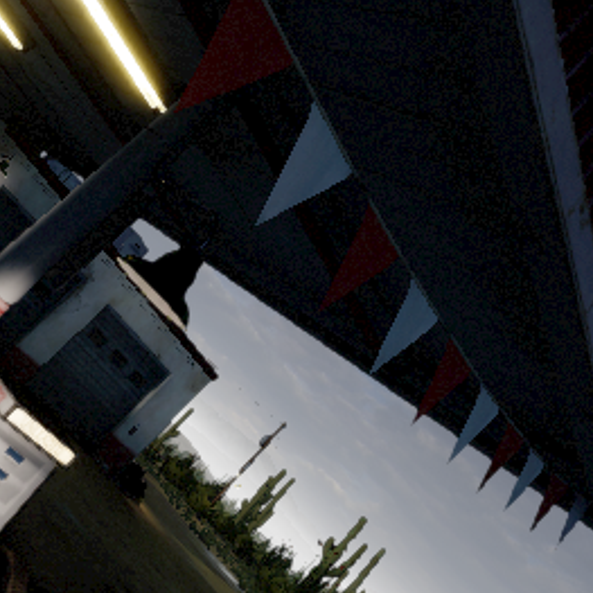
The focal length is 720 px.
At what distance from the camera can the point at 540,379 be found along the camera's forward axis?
17.4ft

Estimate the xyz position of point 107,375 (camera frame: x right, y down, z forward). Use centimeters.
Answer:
(-541, 211, 2055)

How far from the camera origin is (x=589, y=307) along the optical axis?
11.9 feet

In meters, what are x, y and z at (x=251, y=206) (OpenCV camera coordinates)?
(-0.47, -0.94, 7.20)

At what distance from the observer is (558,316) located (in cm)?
374

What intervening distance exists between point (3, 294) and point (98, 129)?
246 inches

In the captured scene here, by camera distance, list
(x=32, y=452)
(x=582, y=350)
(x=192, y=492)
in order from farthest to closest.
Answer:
(x=192, y=492) > (x=32, y=452) > (x=582, y=350)

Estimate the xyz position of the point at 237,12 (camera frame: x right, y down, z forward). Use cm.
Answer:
(-16, -79, 191)

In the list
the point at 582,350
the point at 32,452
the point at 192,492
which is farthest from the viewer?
the point at 192,492

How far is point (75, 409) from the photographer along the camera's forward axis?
2033 centimetres

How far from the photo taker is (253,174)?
6426mm

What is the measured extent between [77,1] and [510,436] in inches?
205

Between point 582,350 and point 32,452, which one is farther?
point 32,452

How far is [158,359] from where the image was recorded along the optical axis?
21.3m

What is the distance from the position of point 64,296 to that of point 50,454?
14.5 meters

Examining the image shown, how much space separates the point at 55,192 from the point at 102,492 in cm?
758

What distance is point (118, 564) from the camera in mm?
13302

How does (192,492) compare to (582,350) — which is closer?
(582,350)

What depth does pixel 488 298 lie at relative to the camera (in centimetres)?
490

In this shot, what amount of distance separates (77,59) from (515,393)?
5.41 meters

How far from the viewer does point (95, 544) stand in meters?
13.0

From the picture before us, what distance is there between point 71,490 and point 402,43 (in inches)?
539
